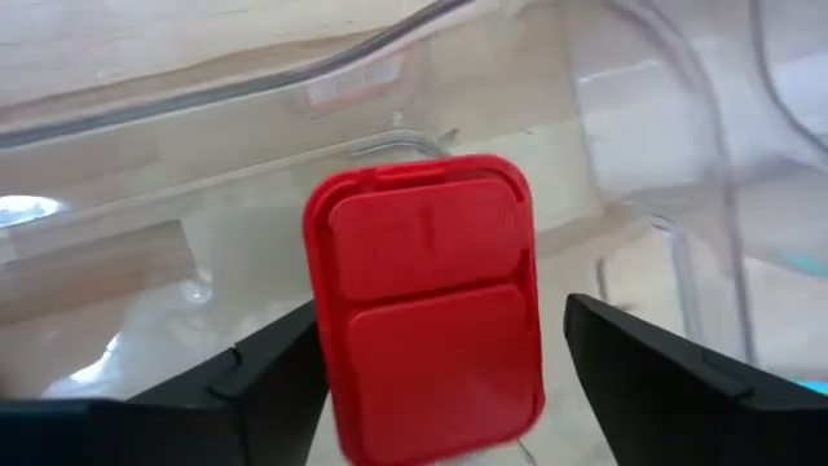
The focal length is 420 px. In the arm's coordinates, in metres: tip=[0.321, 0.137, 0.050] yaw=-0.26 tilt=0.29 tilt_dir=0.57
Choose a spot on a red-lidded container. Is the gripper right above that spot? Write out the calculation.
Red-lidded container: at (424, 304)
Spot straight below the gripper: (456, 310)
Offset right in the picture ≈ -0.013 m
Offset up in the picture ≈ 0.009 m
Picture right, in the arm's axes = (cos(yaw), sin(yaw)) = (cos(-0.26), sin(-0.26)) = (0.966, -0.257)
Picture up, in the arm's axes = (-sin(yaw), cos(yaw)) = (0.257, 0.966)
Move = offset right × picture right + offset up × picture up = -0.013 × (0.966, -0.257) + 0.009 × (0.257, 0.966) = (-0.010, 0.012) m
Target = tip + move = (0.321, 0.137) + (-0.010, 0.012) = (0.311, 0.149) m
Length of the move = √((-0.010)² + 0.012²) = 0.016 m
Lined up (within 0.02 m)? 0.016 < 0.02, so yes
